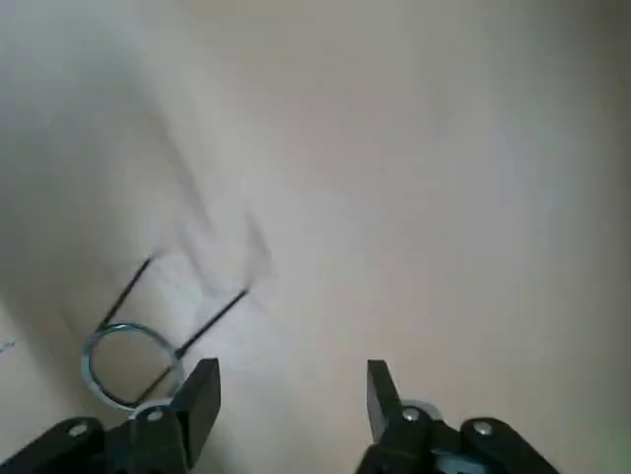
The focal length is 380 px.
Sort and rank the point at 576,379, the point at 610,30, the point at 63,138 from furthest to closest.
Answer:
1. the point at 576,379
2. the point at 63,138
3. the point at 610,30

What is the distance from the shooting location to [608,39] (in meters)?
0.324

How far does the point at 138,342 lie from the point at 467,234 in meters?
0.386

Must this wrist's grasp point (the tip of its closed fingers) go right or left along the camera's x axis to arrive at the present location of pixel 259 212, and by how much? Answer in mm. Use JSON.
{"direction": "left", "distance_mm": 49}

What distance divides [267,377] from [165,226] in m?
0.208

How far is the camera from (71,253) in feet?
1.368

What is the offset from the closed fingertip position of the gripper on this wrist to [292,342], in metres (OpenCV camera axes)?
(-0.019, 0.062, 0.274)

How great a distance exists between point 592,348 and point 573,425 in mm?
101

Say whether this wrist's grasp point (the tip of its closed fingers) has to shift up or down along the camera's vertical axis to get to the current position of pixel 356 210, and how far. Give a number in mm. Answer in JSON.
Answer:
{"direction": "up", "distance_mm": 82}

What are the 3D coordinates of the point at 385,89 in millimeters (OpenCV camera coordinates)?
(63, -136, 347)

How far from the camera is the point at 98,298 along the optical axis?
0.431 meters

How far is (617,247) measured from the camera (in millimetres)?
374

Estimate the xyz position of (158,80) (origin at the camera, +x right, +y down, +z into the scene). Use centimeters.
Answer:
(-15.0, -14.9, 35.8)

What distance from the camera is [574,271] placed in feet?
1.259

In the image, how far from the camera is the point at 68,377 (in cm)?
46.7

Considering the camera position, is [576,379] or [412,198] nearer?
[412,198]

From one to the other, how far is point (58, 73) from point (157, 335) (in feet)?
0.942

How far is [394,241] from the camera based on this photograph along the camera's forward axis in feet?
1.272

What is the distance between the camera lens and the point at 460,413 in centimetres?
44.2

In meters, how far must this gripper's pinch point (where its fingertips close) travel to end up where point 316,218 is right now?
0.242

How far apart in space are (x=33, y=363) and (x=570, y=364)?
2.059 ft

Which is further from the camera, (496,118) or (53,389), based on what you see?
(53,389)

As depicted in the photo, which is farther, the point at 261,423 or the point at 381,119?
the point at 261,423

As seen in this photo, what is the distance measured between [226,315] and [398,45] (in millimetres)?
322

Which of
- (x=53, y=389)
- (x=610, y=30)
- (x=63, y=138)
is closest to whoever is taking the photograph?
(x=610, y=30)

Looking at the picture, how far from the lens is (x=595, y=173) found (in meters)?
0.356

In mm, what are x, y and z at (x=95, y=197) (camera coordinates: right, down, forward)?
(-232, -44, 396)
